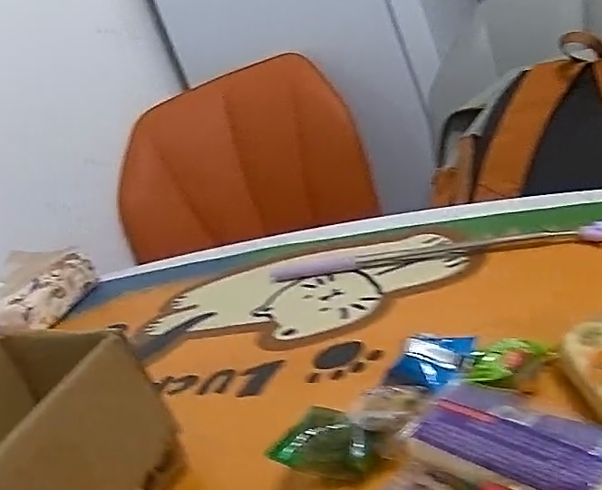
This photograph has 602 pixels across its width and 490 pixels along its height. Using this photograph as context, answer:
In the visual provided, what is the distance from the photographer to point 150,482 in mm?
384

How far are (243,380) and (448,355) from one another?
6.89 inches

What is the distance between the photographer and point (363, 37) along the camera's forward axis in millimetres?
1222

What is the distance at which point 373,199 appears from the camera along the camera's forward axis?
1201 mm

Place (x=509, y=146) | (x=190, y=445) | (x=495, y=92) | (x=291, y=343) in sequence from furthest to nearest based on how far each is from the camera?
(x=495, y=92) → (x=509, y=146) → (x=291, y=343) → (x=190, y=445)

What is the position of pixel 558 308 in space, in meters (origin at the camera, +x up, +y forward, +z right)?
(-0.038, 0.413, 0.165)

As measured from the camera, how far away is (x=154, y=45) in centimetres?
140.1

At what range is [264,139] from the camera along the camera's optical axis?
4.162 feet

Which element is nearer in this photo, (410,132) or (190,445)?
(190,445)

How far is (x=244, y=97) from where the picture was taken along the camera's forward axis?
128.4 cm

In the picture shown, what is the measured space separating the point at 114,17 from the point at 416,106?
641mm

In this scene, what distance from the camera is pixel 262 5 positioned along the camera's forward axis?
4.170 ft

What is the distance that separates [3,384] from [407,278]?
0.325 metres

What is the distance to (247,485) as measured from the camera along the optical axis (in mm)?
372

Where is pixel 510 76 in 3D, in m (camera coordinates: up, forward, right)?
(0.251, 0.930, 0.294)

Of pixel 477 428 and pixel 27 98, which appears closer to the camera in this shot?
pixel 477 428

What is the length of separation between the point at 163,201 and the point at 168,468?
92.7 cm

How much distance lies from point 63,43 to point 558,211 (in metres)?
1.012

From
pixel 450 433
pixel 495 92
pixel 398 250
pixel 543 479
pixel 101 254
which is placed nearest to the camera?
pixel 543 479

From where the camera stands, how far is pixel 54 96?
118.5cm

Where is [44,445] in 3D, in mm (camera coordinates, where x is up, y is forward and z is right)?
(-98, 326, -137)

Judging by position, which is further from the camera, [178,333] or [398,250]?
[178,333]

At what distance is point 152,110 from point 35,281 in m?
0.620
